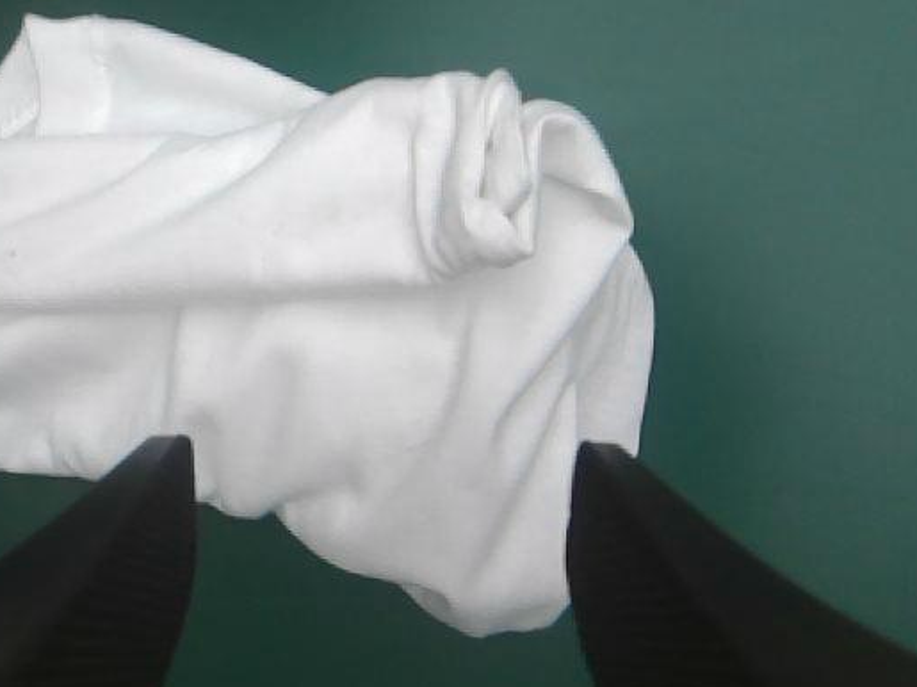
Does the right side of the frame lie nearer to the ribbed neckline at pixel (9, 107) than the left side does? no
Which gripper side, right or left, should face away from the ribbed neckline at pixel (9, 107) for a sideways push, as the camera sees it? right
